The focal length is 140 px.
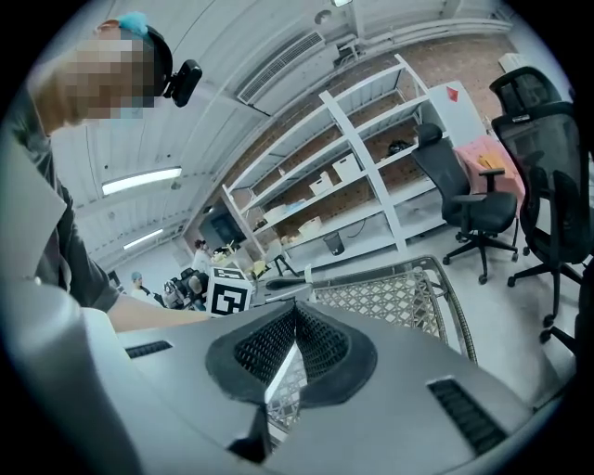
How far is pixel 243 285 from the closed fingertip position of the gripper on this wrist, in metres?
0.107

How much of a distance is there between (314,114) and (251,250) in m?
2.333

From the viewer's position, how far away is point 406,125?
50.34 inches

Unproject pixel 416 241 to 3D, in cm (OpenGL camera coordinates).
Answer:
(143.9, -6.8, -137.9)

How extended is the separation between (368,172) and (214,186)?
3.256 metres

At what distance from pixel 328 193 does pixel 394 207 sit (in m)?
1.147

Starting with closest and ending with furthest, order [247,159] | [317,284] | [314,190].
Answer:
[317,284] → [314,190] → [247,159]

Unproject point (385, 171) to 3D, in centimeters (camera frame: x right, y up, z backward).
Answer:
(125.9, 91.3, -167.6)

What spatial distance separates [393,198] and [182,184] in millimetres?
3615

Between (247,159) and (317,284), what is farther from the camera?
(247,159)

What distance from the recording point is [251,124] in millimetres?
2155

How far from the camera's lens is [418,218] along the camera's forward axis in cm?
144.9

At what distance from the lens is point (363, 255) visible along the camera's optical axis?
5.917 feet

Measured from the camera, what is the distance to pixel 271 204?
261.5cm

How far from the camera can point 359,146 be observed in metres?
1.196

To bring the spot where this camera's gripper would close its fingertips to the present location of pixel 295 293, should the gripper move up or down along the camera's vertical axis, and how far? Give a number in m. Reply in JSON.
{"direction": "down", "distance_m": 0.049}

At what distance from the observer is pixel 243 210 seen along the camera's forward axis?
213.9cm

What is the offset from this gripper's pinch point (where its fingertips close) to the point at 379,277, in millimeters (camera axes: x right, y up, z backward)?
(318, -104, -363)

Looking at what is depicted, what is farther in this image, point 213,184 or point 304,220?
point 213,184

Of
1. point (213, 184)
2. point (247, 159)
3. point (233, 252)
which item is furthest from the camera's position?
point (213, 184)

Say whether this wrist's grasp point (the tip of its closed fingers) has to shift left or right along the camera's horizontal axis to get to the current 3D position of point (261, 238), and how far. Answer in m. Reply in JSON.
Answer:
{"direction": "left", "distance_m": 0.588}

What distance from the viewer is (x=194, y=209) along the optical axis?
3.797 meters

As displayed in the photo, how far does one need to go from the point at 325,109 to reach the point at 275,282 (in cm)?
174.7

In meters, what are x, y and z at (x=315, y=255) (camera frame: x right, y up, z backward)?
(0.307, -0.317, -2.232)

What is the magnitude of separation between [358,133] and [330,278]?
143.6 centimetres

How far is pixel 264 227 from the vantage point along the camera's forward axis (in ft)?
6.938
